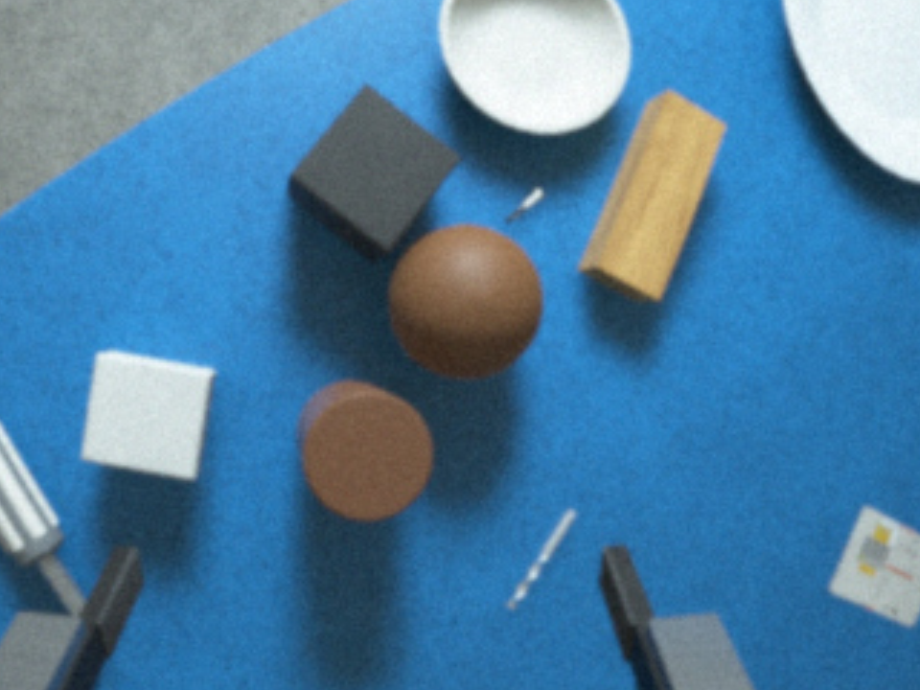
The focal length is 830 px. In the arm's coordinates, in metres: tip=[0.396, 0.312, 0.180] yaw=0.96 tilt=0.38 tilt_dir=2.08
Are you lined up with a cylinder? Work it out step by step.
Cylinder: pixel (363, 452)
Spot straight below the gripper: (328, 480)
Error right in the picture ≈ 0.013 m
Error up in the picture ≈ 0.011 m
Picture right, in the arm's axes = (cos(yaw), sin(yaw)) = (cos(0.96), sin(0.96)) = (0.574, 0.819)
Picture up, in the arm's axes = (-sin(yaw), cos(yaw)) = (-0.819, 0.574)
Move = error right × picture right + error up × picture up = 0.013 × (0.574, 0.819) + 0.011 × (-0.819, 0.574) = (-0.002, 0.017) m
Target = tip + move = (0.396, 0.312) + (-0.002, 0.017) = (0.394, 0.329) m
Length of the move = √((-0.002)² + 0.017²) = 0.017 m
Lined up (within 0.02 m)? 0.017 < 0.02, so yes
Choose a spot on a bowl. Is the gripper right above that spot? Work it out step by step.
Bowl: pixel (536, 38)
Spot straight below the gripper: (328, 480)
Error right in the picture ≈ 0.110 m
Error up in the picture ≈ 0.200 m
Picture right, in the arm's axes = (cos(yaw), sin(yaw)) = (cos(0.96), sin(0.96)) = (0.574, 0.819)
Picture up, in the arm's axes = (-sin(yaw), cos(yaw)) = (-0.819, 0.574)
Move = error right × picture right + error up × picture up = 0.110 × (0.574, 0.819) + 0.200 × (-0.819, 0.574) = (-0.101, 0.205) m
Target = tip + move = (0.396, 0.312) + (-0.101, 0.205) = (0.295, 0.517) m
Length of the move = √((-0.101)² + 0.205²) = 0.229 m
Lined up (within 0.02 m)? 0.229 ≥ 0.02, so no
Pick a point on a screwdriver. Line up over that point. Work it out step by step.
Screwdriver: pixel (12, 504)
Spot straight below the gripper: (328, 480)
Error right in the picture ≈ -0.137 m
Error up in the picture ≈ -0.018 m
Picture right, in the arm's axes = (cos(yaw), sin(yaw)) = (cos(0.96), sin(0.96)) = (0.574, 0.819)
Picture up, in the arm's axes = (-sin(yaw), cos(yaw)) = (-0.819, 0.574)
Move = error right × picture right + error up × picture up = -0.137 × (0.574, 0.819) + (-0.018) × (-0.819, 0.574) = (-0.064, -0.123) m
Target = tip + move = (0.396, 0.312) + (-0.064, -0.123) = (0.332, 0.189) m
Length of the move = √((-0.064)² + (-0.123)²) = 0.139 m
Lined up to begin with (within 0.02 m)? 0.139 ≥ 0.02, so no
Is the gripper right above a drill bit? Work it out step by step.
Drill bit: pixel (544, 556)
Spot straight below the gripper: (328, 480)
Error right in the picture ≈ 0.109 m
Error up in the picture ≈ -0.055 m
Picture right, in the arm's axes = (cos(yaw), sin(yaw)) = (cos(0.96), sin(0.96)) = (0.574, 0.819)
Picture up, in the arm's axes = (-sin(yaw), cos(yaw)) = (-0.819, 0.574)
Move = error right × picture right + error up × picture up = 0.109 × (0.574, 0.819) + (-0.055) × (-0.819, 0.574) = (0.108, 0.058) m
Target = tip + move = (0.396, 0.312) + (0.108, 0.058) = (0.504, 0.370) m
Length of the move = √(0.108² + 0.058²) = 0.123 m
Lined up (within 0.02 m)? 0.123 ≥ 0.02, so no
